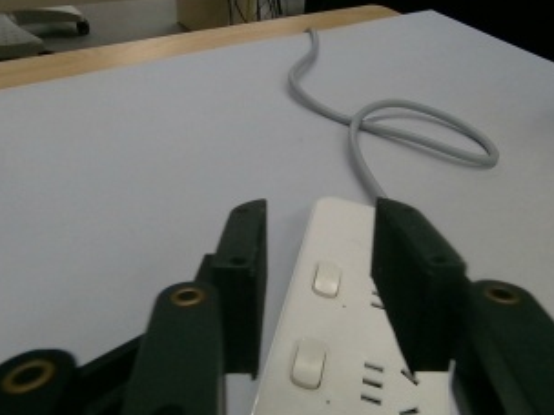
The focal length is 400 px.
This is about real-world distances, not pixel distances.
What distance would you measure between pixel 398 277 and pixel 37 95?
335mm

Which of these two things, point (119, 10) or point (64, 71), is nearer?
point (64, 71)

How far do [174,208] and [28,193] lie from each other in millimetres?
88

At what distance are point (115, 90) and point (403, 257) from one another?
32.0cm

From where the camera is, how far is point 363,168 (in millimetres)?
284

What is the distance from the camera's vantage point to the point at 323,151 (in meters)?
0.304

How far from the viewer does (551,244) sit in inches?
10.21

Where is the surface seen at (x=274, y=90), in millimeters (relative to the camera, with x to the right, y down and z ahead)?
(-2, -108, 366)

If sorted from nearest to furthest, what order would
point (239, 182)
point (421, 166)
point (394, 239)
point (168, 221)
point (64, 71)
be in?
point (394, 239) → point (168, 221) → point (239, 182) → point (421, 166) → point (64, 71)

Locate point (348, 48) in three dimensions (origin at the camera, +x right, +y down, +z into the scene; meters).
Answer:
(0.084, -0.186, 0.461)

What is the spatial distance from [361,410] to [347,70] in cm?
35.6

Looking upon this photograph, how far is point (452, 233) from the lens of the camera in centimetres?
25.6

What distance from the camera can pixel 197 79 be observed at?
1.199 feet

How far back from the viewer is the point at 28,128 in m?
0.285

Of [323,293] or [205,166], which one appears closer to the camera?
[323,293]

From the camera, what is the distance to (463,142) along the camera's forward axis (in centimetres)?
33.9

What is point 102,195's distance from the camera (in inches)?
9.65

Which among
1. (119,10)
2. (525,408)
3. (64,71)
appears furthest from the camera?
(119,10)

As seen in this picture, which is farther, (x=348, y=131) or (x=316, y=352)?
(x=348, y=131)

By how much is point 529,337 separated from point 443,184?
25.3cm

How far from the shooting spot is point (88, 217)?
0.231 m

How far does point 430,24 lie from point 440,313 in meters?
0.596

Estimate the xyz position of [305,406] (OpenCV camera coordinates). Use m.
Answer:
(0.010, 0.071, 0.140)
